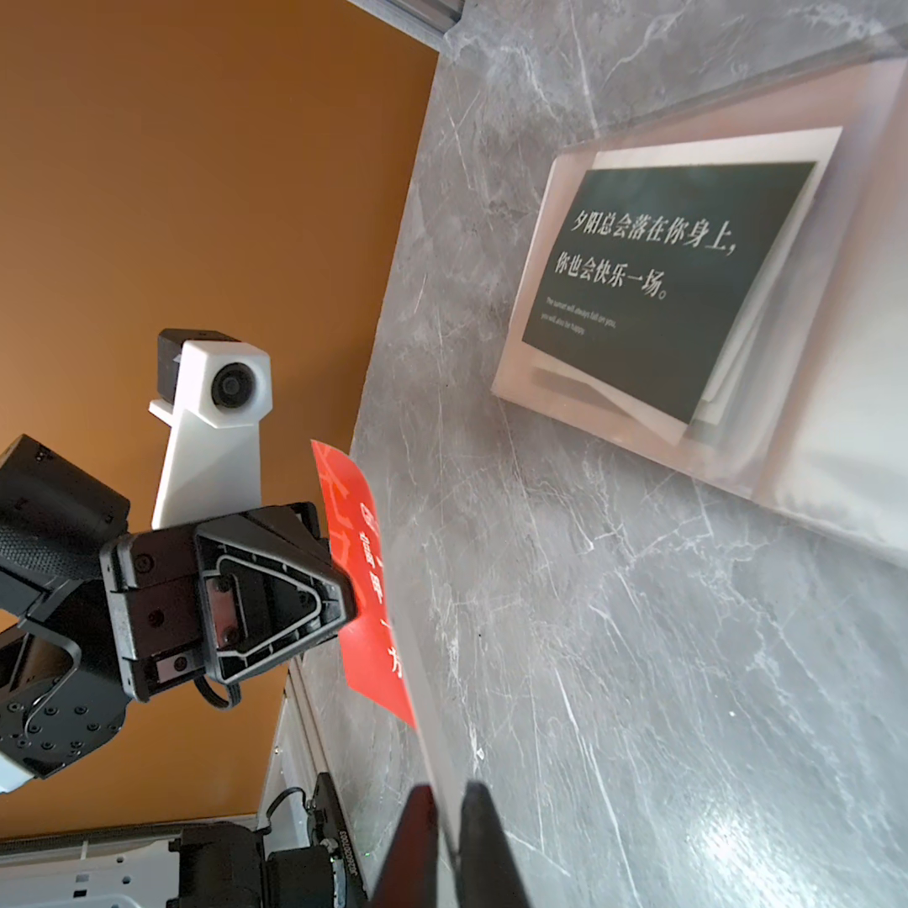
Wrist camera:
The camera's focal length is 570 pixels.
> If an outpainting tool extended the scene outward past the red card at (372, 660), away from the dark green card at (668, 236), which border would grow, left or right?
left
> Which should a helper touch first if told to work through the objects from right to left in this photo, the red card at (372, 660) or the dark green card at (668, 236)?
the dark green card
> Cutting away the image from the bottom up, is the dark green card at (668, 236) gone before the red card at (372, 660)?
no
